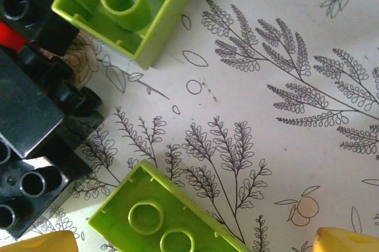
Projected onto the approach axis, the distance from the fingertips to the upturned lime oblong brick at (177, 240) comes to 1 cm.
